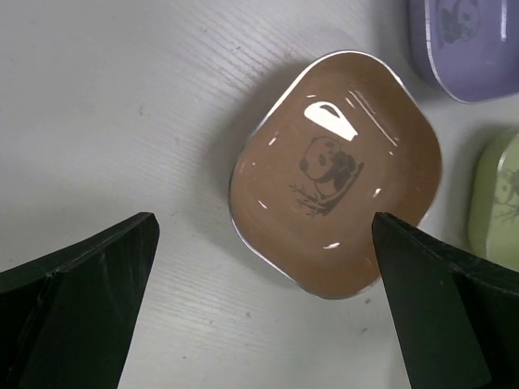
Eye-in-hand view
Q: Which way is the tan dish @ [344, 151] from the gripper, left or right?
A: Right
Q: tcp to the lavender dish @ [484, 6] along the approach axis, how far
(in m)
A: 0.215m
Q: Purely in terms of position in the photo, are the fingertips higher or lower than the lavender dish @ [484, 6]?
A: Lower
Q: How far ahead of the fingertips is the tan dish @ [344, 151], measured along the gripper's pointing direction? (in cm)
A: 10.3cm
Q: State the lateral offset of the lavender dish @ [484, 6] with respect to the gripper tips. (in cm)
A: 17.7cm to the right
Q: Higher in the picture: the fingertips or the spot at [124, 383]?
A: The fingertips
